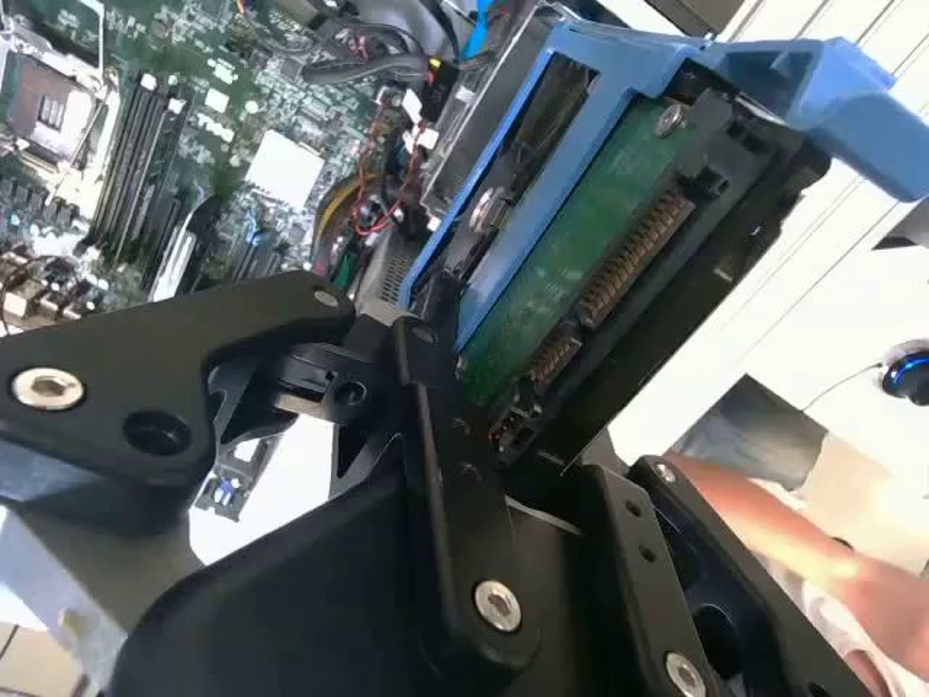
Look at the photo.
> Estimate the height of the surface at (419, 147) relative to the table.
About 0.055 metres.
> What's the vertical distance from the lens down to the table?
About 0.431 metres.
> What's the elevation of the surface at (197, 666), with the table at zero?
About 0.402 metres.
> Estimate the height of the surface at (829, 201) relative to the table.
About 0.000 metres.
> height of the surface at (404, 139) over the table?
About 0.045 metres.
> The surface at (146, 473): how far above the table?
About 0.385 metres.
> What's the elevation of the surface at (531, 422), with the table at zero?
About 0.347 metres.
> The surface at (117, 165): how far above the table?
About 0.000 metres.
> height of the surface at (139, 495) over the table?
About 0.386 metres.
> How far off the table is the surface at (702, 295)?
About 0.350 metres.
